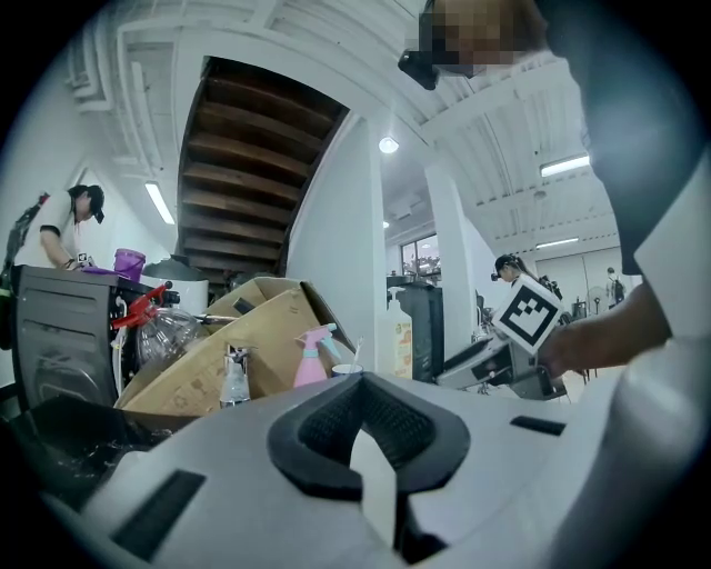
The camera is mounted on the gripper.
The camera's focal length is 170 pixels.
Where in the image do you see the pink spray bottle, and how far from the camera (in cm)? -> (309, 359), 32 centimeters
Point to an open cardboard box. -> (238, 332)
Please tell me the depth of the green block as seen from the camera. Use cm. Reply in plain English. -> I can't find the green block in this picture.
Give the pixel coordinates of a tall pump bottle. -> (394, 330)
